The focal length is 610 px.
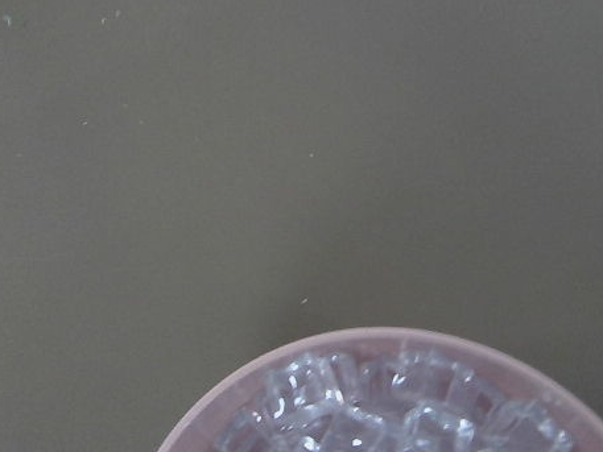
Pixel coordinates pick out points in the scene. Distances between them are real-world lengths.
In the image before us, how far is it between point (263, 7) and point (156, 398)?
0.222 meters

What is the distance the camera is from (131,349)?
1.076 feet

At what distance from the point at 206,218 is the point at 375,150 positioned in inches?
3.86

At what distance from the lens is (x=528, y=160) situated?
1.048 feet

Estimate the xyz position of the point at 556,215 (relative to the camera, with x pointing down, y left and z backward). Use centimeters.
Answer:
(-0.5, -13.0, -31.5)

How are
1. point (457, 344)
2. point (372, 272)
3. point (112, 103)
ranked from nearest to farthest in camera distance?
1. point (457, 344)
2. point (372, 272)
3. point (112, 103)

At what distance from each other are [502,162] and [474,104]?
3.4 cm

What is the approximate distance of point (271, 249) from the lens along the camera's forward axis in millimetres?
327

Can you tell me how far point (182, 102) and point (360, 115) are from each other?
0.328 ft

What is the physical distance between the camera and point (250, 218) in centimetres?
33.0

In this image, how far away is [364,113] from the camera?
331 mm

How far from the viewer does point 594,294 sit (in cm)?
30.8

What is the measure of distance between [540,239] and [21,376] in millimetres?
282

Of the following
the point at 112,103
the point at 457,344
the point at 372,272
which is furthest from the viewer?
the point at 112,103

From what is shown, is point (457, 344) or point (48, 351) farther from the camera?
point (48, 351)

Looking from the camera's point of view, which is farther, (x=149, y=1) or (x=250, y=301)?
(x=149, y=1)

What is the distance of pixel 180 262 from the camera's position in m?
0.331

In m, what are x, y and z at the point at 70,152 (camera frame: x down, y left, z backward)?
(-0.042, 0.131, -0.346)

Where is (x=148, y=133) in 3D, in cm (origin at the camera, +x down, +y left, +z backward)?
(-5.2, 8.6, -34.2)

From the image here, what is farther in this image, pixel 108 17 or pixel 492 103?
pixel 108 17

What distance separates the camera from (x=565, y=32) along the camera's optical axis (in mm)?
326

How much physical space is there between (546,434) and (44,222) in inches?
10.72

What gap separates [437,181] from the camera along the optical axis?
0.323 meters
